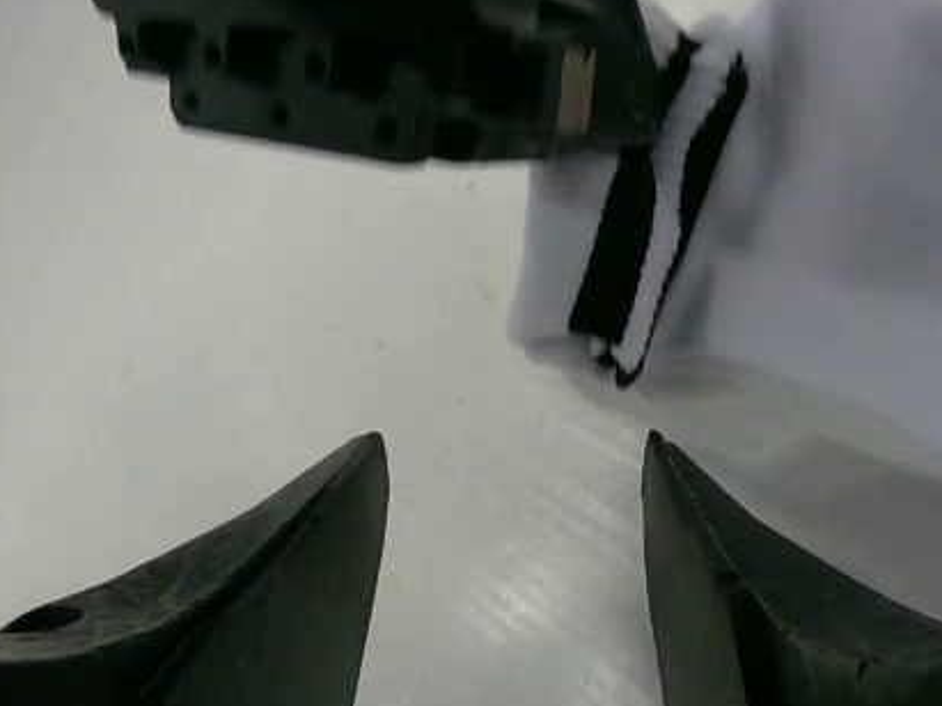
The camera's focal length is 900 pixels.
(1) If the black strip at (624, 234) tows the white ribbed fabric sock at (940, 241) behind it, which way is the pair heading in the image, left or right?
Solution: Left.
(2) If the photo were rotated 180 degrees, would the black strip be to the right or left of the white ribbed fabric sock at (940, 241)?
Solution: Right.
